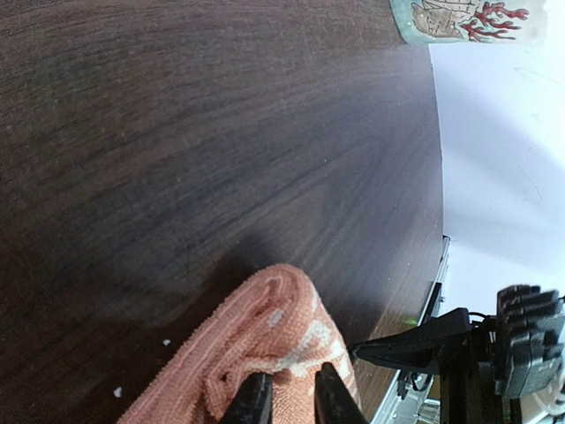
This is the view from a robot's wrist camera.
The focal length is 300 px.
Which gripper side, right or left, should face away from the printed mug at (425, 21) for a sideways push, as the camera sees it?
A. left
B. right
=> A
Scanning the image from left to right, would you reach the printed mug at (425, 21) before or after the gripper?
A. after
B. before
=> A
